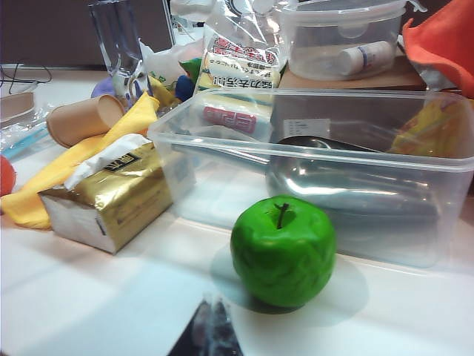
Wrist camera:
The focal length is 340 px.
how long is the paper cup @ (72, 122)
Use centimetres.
11.7 centimetres

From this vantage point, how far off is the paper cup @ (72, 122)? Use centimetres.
50.9 centimetres

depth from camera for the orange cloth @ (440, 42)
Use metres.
0.340 metres

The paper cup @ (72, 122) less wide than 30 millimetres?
Nope

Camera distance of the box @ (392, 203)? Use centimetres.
25.4 centimetres

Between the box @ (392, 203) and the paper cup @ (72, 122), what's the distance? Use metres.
0.458 metres

